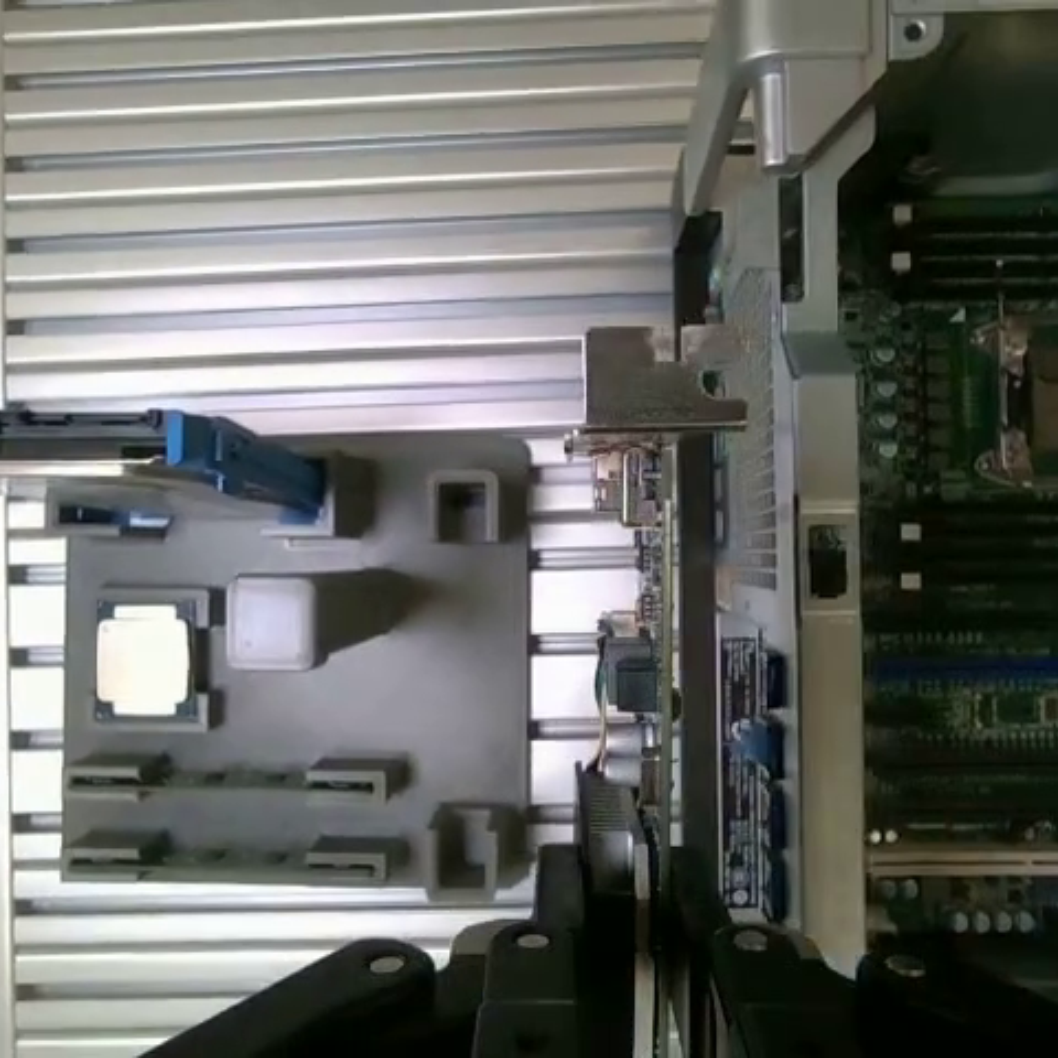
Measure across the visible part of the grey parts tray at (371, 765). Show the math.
True size ≈ 21.6 cm
Edges: (65, 667), (527, 667)
Size in the image = 527 - 65 = 462 px
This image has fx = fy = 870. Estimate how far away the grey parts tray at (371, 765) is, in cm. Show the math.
Depth = focal length * true size / size in the image = 870 * 21.6 / 462 = 40.7 cm
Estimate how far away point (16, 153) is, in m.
0.419
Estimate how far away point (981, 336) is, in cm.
37.7
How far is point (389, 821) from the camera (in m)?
0.394
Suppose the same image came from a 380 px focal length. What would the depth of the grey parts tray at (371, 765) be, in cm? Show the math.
Depth = focal length * true size / size in the image = 380 * 21.6 / 462 = 17.8 cm
